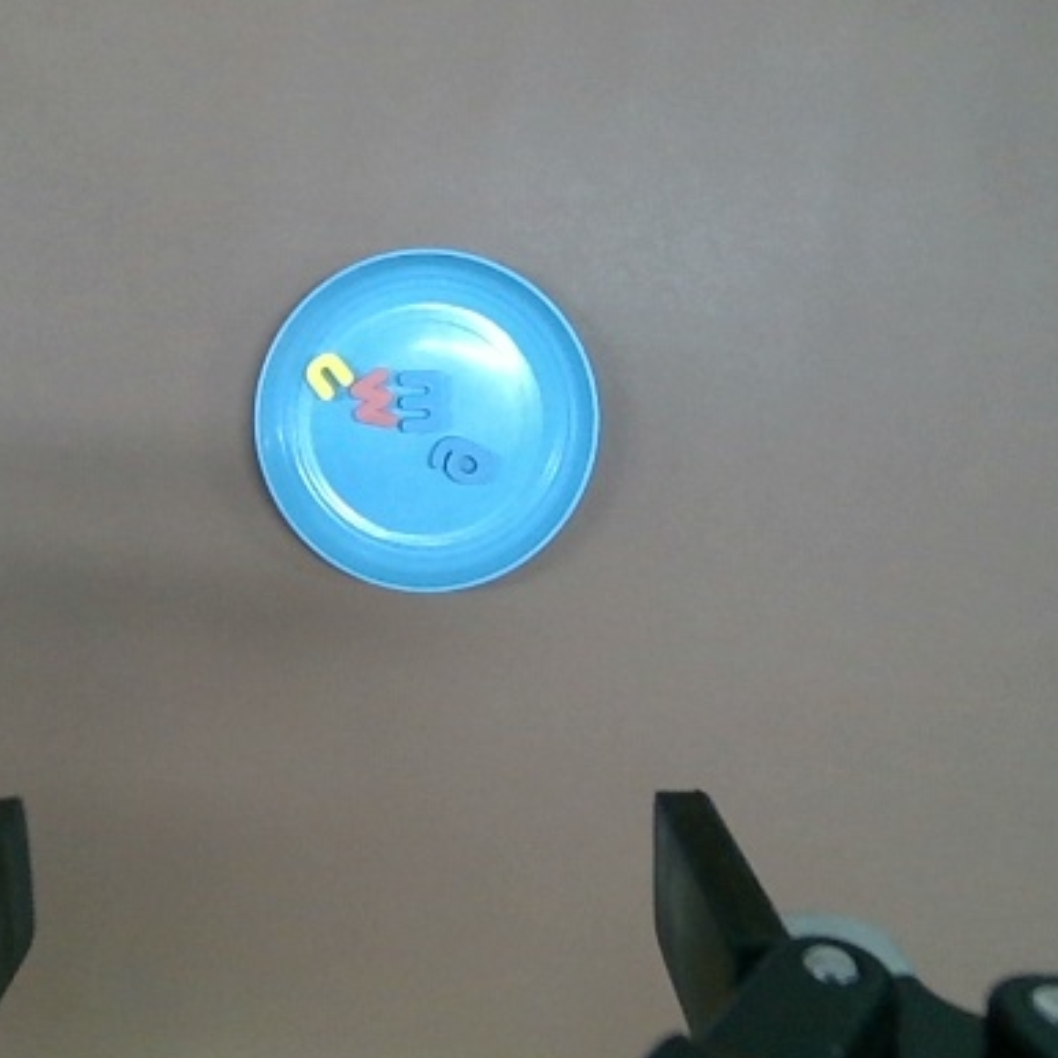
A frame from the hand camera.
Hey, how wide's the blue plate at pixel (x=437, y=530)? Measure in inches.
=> approximately 7.8 in
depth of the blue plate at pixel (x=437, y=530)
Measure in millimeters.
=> approximately 631 mm
